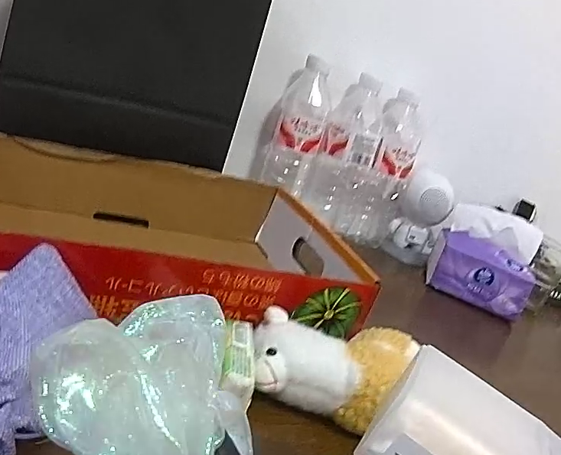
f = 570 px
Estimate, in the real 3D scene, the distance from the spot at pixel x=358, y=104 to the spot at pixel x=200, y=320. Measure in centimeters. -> 62.9
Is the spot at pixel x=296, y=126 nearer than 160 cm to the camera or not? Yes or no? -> Yes.
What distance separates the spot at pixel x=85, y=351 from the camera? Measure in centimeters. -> 13.4
